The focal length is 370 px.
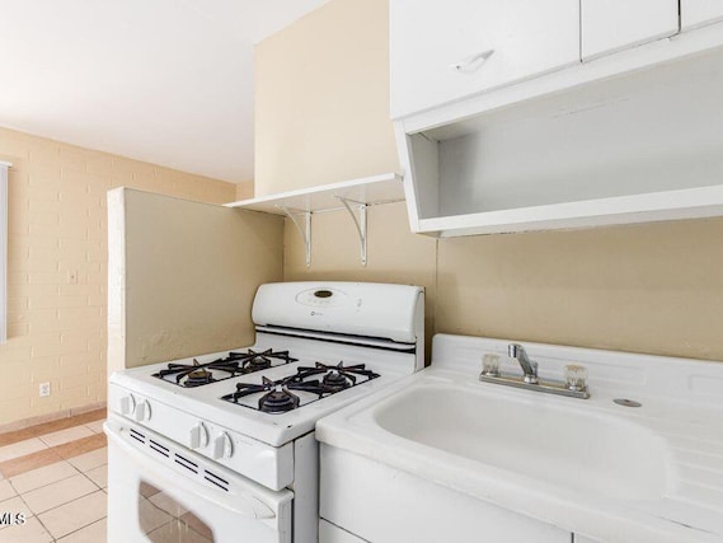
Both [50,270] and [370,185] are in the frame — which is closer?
[370,185]

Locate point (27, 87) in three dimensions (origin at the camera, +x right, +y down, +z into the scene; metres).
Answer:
(-2.13, -1.17, 2.26)

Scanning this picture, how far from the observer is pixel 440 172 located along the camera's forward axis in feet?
4.21

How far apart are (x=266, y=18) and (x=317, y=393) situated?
172 cm

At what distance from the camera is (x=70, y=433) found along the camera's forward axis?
2895mm

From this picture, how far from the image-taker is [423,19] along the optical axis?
101 cm

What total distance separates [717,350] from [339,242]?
124 centimetres

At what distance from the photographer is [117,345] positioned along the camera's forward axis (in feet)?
4.33

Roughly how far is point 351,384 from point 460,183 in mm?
743

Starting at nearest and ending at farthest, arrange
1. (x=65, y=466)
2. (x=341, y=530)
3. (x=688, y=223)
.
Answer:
(x=341, y=530), (x=688, y=223), (x=65, y=466)

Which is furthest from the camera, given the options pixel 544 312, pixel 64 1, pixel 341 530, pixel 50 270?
pixel 50 270

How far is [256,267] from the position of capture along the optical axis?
1737mm

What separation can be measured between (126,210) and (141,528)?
106 centimetres

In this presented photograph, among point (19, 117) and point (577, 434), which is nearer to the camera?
point (577, 434)

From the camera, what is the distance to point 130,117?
2.75 m

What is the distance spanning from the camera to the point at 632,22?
76cm

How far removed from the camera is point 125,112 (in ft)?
8.71

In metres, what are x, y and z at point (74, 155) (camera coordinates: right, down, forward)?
(-2.64, -1.06, 3.27)

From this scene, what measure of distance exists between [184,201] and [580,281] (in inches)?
57.2

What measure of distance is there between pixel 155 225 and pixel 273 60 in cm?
106

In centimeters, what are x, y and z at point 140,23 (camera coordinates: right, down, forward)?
(-106, -118, 172)

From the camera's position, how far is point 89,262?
10.9 ft

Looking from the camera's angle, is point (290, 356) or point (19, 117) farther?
point (19, 117)
